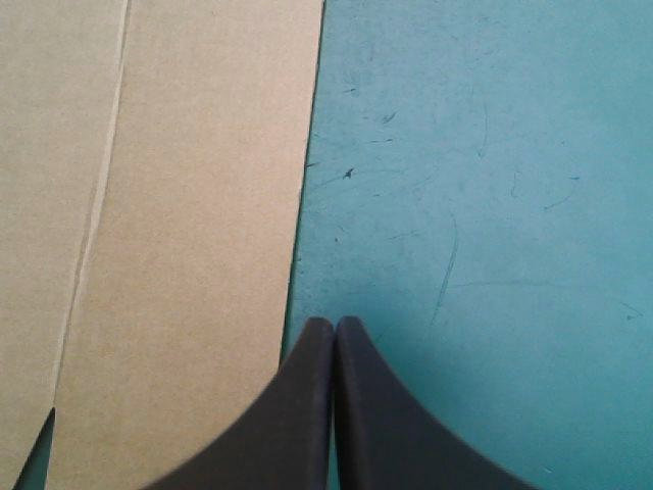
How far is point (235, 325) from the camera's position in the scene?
225 millimetres

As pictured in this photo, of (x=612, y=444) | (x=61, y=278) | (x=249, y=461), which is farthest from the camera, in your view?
(x=61, y=278)

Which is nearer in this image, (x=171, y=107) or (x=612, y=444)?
(x=612, y=444)

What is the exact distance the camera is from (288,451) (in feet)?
0.22

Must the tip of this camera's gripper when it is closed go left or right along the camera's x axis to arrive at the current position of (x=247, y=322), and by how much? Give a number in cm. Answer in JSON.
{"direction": "left", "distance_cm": 3.6}

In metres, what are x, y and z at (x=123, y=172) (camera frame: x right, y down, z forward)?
(-0.096, -0.024, 0.242)

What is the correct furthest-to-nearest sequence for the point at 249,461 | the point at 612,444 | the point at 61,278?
the point at 61,278 → the point at 612,444 → the point at 249,461

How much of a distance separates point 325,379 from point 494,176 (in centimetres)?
16.6

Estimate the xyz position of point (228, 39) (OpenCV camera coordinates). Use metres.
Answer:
(-0.048, -0.090, 0.251)

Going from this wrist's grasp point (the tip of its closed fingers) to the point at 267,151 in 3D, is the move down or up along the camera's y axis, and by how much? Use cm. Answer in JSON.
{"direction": "up", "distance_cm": 6.5}

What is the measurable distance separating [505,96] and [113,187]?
0.621 feet

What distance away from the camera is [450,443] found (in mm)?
71

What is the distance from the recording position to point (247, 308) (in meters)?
0.23

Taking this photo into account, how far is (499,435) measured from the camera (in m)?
0.21

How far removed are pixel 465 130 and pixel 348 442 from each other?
0.602 feet

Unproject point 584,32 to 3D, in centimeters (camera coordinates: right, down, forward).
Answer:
(12.1, -8.9, 23.8)

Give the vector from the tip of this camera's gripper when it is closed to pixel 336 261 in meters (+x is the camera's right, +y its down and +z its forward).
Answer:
(0.004, -0.014, 0.109)

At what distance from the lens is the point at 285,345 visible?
225mm

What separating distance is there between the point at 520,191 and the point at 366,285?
3.20 inches

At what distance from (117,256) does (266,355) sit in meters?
0.08

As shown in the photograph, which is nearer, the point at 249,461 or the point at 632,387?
the point at 249,461

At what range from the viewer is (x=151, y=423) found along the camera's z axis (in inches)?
8.66

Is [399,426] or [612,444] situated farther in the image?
[612,444]

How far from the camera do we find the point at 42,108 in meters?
0.25

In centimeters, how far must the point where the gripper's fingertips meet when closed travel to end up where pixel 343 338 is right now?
1.9

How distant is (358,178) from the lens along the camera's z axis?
23.6 centimetres

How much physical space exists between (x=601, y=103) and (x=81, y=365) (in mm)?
262
